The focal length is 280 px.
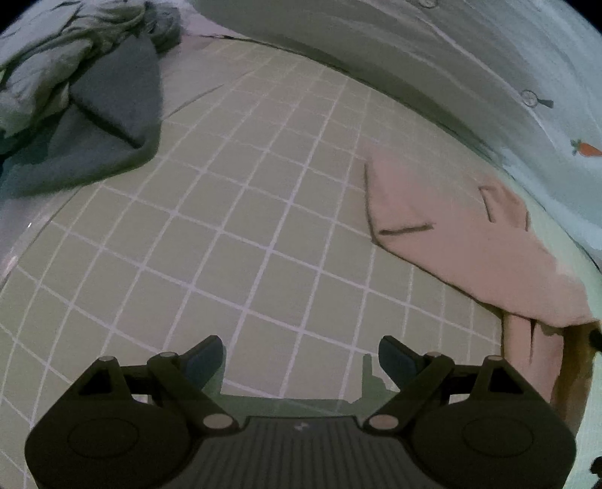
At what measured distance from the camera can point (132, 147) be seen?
0.624ft

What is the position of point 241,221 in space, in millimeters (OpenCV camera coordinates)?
(-40, -38, 201)

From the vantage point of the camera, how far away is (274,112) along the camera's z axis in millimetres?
262

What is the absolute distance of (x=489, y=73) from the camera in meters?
0.229

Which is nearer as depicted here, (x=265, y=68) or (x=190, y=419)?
(x=190, y=419)

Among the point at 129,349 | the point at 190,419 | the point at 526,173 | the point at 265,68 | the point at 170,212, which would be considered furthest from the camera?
the point at 526,173

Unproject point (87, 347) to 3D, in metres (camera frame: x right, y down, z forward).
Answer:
(-0.134, 0.047, 0.139)

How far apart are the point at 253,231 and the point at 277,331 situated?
7.4 cm

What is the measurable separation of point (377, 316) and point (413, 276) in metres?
0.054

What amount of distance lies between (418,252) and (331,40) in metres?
0.325

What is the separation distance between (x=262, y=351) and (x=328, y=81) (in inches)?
14.07

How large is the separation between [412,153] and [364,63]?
0.542ft

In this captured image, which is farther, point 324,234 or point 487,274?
point 487,274

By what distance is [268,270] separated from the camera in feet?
0.630

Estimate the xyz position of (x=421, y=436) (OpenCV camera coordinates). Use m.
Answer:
(0.029, 0.037, 0.051)

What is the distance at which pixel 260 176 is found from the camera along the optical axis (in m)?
0.222

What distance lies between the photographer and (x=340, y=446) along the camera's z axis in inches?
2.02

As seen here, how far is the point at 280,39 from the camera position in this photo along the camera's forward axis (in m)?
0.320

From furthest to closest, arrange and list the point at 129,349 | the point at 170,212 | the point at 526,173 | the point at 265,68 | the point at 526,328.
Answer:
the point at 526,173, the point at 265,68, the point at 526,328, the point at 170,212, the point at 129,349

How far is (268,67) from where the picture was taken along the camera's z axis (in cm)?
30.3

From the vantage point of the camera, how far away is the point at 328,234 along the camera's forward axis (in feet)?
0.708

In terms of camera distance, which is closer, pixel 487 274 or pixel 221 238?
pixel 221 238

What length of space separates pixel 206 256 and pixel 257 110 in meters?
0.177
